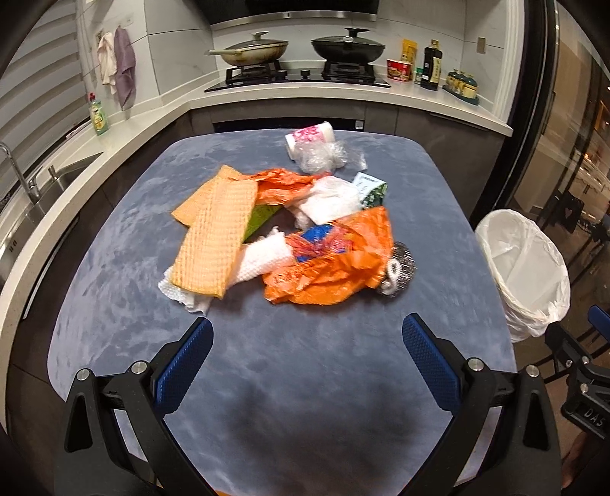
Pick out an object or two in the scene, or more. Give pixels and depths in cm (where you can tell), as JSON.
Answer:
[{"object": "waffle-weave orange cloth", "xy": [215, 237], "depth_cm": 22.7}, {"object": "sink", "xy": [56, 192]}, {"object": "blue-grey table", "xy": [305, 382], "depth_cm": 19.6}, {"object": "orange plastic bag", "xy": [336, 263], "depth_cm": 22.2}, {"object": "green carton", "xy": [372, 193], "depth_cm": 29.7}, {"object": "bin", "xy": [522, 267]}]

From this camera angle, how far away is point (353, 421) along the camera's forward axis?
168 millimetres

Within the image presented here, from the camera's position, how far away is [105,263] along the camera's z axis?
0.283m

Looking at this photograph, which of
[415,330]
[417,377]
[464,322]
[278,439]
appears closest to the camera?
[415,330]

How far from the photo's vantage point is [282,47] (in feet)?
2.456

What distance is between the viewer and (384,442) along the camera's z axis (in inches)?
5.98

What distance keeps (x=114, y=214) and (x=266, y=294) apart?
390mm

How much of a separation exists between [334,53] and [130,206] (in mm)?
905

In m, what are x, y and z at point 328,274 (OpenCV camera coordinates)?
(0.022, 0.026, 0.231)

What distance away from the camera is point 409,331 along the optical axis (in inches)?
4.16

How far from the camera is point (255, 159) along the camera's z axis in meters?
0.448

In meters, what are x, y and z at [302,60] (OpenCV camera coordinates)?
(-0.017, -1.036, 0.996)

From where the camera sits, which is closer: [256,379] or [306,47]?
[256,379]

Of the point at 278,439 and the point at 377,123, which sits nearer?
the point at 278,439

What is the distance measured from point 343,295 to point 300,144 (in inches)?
10.48

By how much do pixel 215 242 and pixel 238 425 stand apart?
0.183 m

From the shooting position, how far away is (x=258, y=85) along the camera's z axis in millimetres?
734

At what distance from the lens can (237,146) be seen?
0.493m
